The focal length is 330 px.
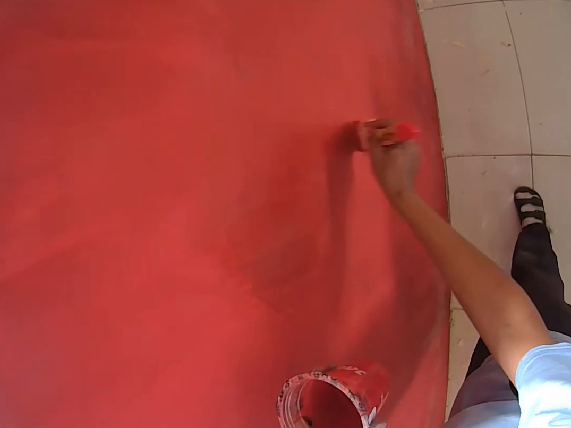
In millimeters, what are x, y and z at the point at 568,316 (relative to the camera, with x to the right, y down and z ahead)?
(498, 163, 398)

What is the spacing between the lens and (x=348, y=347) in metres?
0.533

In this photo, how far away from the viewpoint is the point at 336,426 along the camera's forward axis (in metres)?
0.278

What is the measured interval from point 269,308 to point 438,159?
91.4 cm

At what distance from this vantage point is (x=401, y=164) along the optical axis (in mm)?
411

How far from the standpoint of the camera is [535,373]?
180mm

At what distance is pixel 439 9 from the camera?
95.5 cm

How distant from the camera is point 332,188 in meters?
0.516

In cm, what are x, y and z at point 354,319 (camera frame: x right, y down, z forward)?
(12.2, 18.8, 55.5)

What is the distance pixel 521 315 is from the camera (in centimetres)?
25.5

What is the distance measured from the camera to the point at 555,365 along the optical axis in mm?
174

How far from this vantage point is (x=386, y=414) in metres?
0.648

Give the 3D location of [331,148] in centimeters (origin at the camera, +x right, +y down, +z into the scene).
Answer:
(6.9, -10.4, 50.4)
